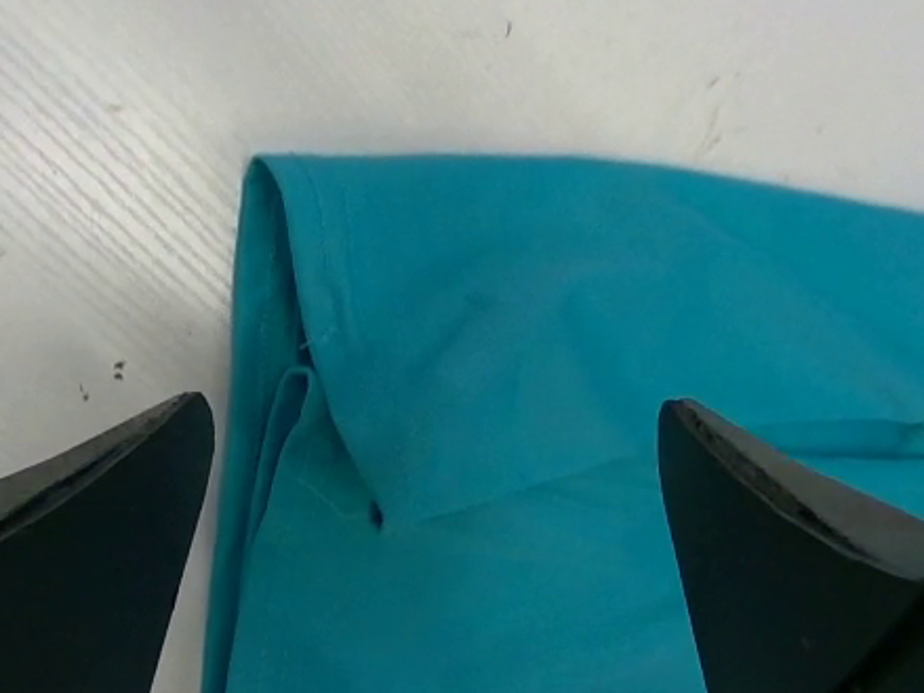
How far does the TCP still need to travel forward to reach the level of the teal cloth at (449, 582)?
Answer:
0.023m
